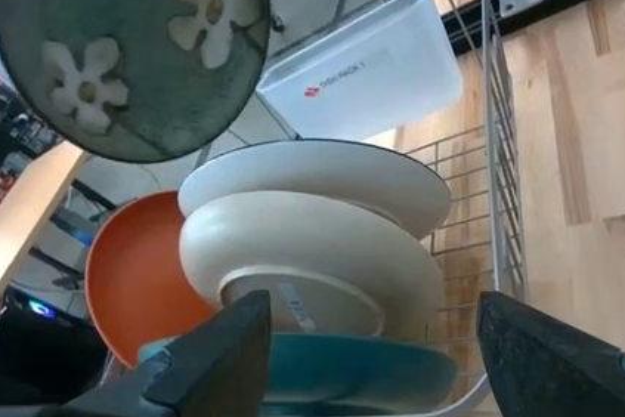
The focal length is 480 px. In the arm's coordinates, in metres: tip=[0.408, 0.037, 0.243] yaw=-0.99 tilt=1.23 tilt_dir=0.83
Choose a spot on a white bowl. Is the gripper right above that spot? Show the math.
White bowl: pixel (296, 244)
Where the gripper would land: below the image
Error right in the image: about -0.092 m
Error up in the image: about 0.130 m
Image right, in the arm's axes = (cos(yaw), sin(yaw)) = (cos(-0.99), sin(-0.99)) = (0.549, -0.836)
Image up, in the arm's axes = (-sin(yaw), cos(yaw)) = (0.836, 0.549)
Move = error right * image right + error up * image up = -0.092 * (0.549, -0.836) + 0.130 * (0.836, 0.549) = (0.058, 0.148) m
Goal = tip + move = (0.408, 0.037) + (0.058, 0.148) = (0.466, 0.185) m
Distance to move = sqrt(0.058^2 + 0.148^2) = 0.159 m
Lined up (within 0.02 m)? 0.159 >= 0.02, so no
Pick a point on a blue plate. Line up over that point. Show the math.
Blue plate: pixel (339, 376)
Where the gripper would land: below the image
Error right in the image: about -0.074 m
Error up in the image: about 0.048 m
Image right, in the arm's axes = (cos(yaw), sin(yaw)) = (cos(-0.99), sin(-0.99)) = (0.549, -0.836)
Image up, in the arm's axes = (-sin(yaw), cos(yaw)) = (0.836, 0.549)
Move = error right * image right + error up * image up = -0.074 * (0.549, -0.836) + 0.048 * (0.836, 0.549) = (0.000, 0.088) m
Goal = tip + move = (0.408, 0.037) + (0.000, 0.088) = (0.408, 0.125) m
Distance to move = sqrt(0.000^2 + 0.088^2) = 0.088 m
Lined up before the move (within 0.02 m)? 0.088 >= 0.02, so no
